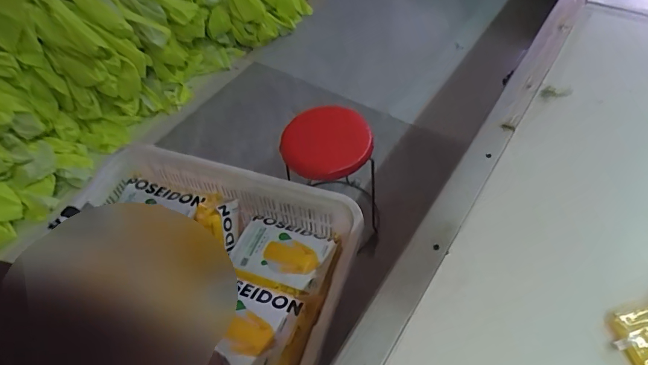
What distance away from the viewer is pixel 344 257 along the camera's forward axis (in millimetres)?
1037

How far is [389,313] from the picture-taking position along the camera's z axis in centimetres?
51.0

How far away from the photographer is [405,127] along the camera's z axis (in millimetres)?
1727

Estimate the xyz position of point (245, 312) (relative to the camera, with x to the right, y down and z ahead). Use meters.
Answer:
(-0.191, 0.314, 1.016)

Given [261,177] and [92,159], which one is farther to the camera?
[92,159]

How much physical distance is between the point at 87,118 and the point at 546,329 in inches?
67.15

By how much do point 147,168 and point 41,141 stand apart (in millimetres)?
616

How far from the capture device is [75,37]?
4.778 ft

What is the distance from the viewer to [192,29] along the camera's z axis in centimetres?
177.6

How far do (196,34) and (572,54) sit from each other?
150.4cm

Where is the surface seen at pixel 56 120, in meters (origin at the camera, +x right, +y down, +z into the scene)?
(-1.010, -0.234, 1.582)

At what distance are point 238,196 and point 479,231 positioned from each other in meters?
0.80

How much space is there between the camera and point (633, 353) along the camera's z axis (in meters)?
0.45

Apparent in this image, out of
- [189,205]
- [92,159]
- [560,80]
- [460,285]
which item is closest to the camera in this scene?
[460,285]

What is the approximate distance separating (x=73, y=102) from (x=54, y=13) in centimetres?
30.9

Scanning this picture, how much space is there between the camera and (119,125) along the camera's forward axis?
1748mm

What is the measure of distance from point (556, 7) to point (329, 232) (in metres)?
0.77

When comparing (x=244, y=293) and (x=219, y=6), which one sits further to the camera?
(x=219, y=6)

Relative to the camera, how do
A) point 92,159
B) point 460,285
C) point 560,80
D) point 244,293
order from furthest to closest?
point 92,159
point 244,293
point 560,80
point 460,285

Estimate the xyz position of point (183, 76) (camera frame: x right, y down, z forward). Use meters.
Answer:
(-0.622, -0.470, 1.859)

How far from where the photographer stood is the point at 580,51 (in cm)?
78.1

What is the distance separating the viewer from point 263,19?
6.622 ft
